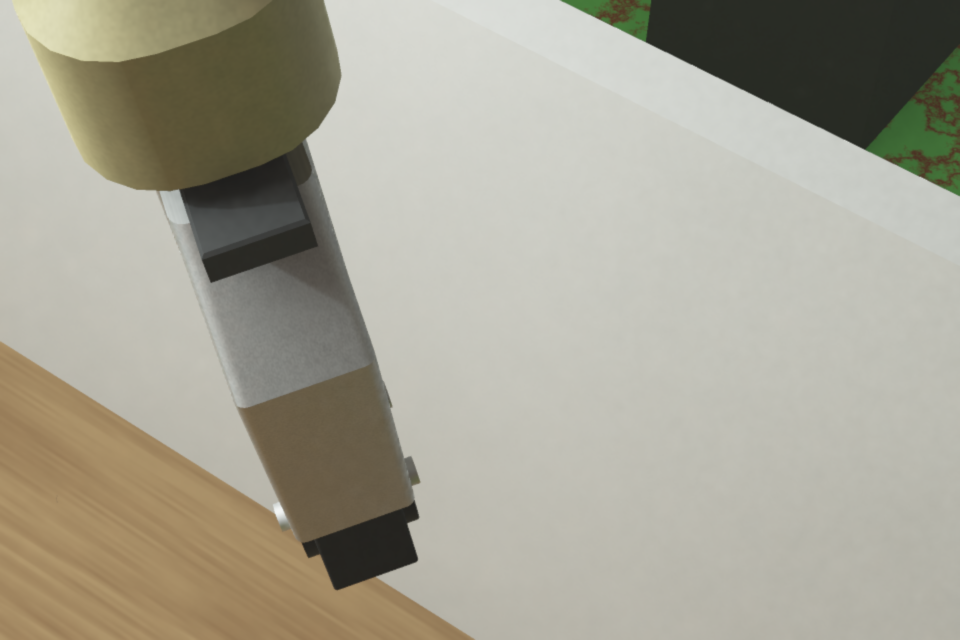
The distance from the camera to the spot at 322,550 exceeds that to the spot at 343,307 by 83 millimeters.
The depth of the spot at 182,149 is 266 millimeters.
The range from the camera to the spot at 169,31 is 252 millimeters.
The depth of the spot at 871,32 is 1792 millimeters.
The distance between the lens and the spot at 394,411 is 673 millimeters.
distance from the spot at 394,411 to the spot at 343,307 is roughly 387 millimeters
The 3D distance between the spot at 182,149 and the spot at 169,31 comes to 19 millimeters.
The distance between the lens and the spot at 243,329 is 286 millimeters.
